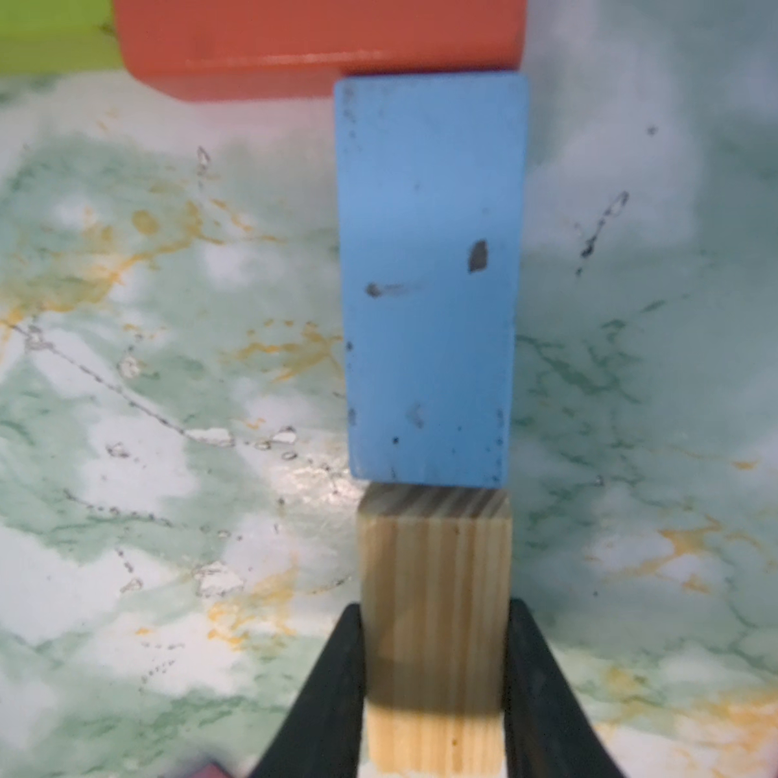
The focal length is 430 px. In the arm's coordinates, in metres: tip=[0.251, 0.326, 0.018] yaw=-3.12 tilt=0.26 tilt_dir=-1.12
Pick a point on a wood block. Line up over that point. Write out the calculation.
Wood block: pixel (434, 566)
Spot straight below the gripper: (419, 628)
Gap right in the picture ≈ 0.003 m
Gap up in the picture ≈ 0.022 m
Picture right, in the arm's axes = (cos(yaw), sin(yaw)) = (cos(-3.12), sin(-3.12)) = (-1.000, -0.022)
Picture up, in the arm's axes = (-sin(yaw), cos(yaw)) = (0.022, -1.000)
Move = gap right × picture right + gap up × picture up = 0.003 × (-1.000, -0.022) + 0.022 × (0.022, -1.000) = (-0.003, -0.022) m
Goal = tip + move = (0.251, 0.326) + (-0.003, -0.022) = (0.248, 0.304) m
Length of the move = √((-0.003)² + (-0.022)²) = 0.022 m
Already lined up (within 0.02 m)? 0.022 ≥ 0.02, so no
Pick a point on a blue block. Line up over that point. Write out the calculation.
Blue block: pixel (430, 270)
Spot straight below the gripper: (419, 628)
Gap right in the picture ≈ 0.003 m
Gap up in the picture ≈ 0.071 m
Picture right, in the arm's axes = (cos(yaw), sin(yaw)) = (cos(-3.12), sin(-3.12)) = (-1.000, -0.022)
Picture up, in the arm's axes = (-sin(yaw), cos(yaw)) = (0.022, -1.000)
Move = gap right × picture right + gap up × picture up = 0.003 × (-1.000, -0.022) + 0.071 × (0.022, -1.000) = (-0.001, -0.071) m
Goal = tip + move = (0.251, 0.326) + (-0.001, -0.071) = (0.250, 0.255) m
Length of the move = √((-0.001)² + (-0.071)²) = 0.071 m
Already lined up (within 0.02 m)? 0.071 ≥ 0.02, so no
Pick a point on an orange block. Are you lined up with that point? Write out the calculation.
Orange block: pixel (309, 41)
Spot straight below the gripper: (419, 628)
Gap right in the picture ≈ -0.015 m
Gap up in the picture ≈ 0.101 m
Picture right, in the arm's axes = (cos(yaw), sin(yaw)) = (cos(-3.12), sin(-3.12)) = (-1.000, -0.022)
Picture up, in the arm's axes = (-sin(yaw), cos(yaw)) = (0.022, -1.000)
Move = gap right × picture right + gap up × picture up = -0.015 × (-1.000, -0.022) + 0.101 × (0.022, -1.000) = (0.017, -0.101) m
Goal = tip + move = (0.251, 0.326) + (0.017, -0.101) = (0.268, 0.225) m
Length of the move = √(0.017² + (-0.101)²) = 0.102 m
Lined up (within 0.02 m)? 0.102 ≥ 0.02, so no
